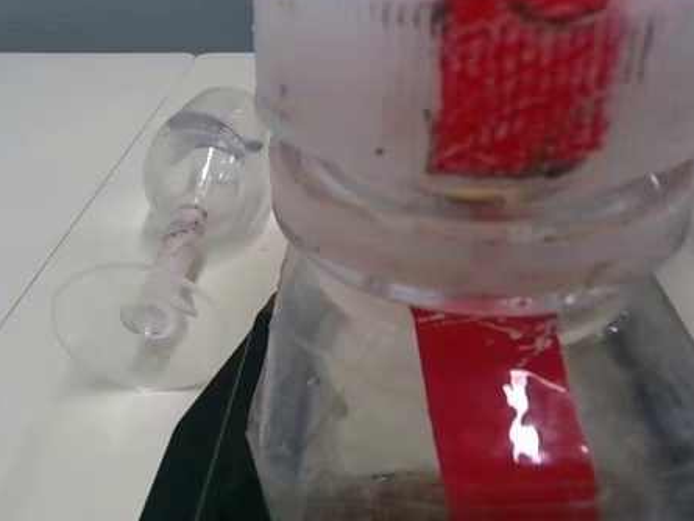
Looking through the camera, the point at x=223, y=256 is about 348 mm away.
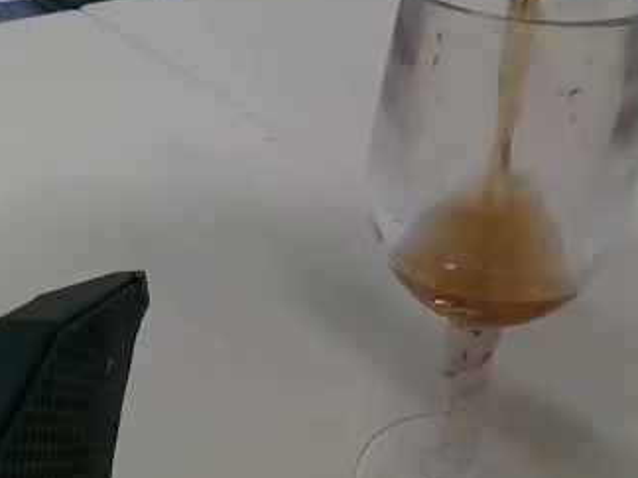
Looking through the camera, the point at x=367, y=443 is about 298 mm away.
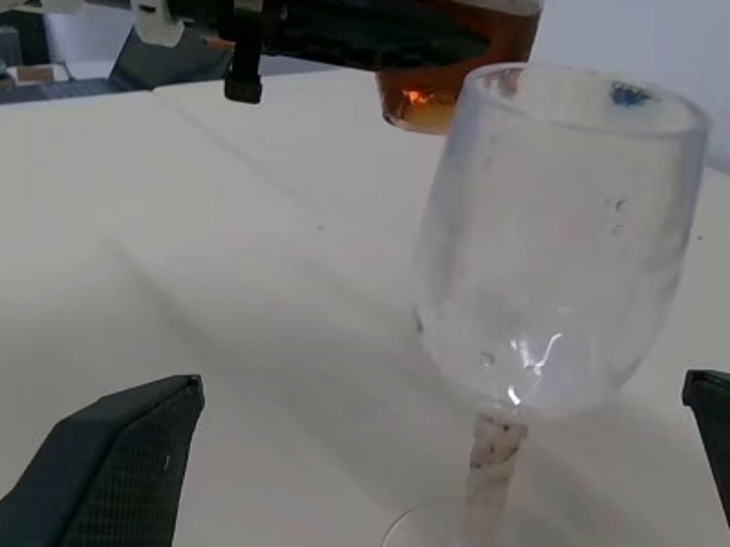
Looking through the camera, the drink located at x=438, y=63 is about 256 mm away.
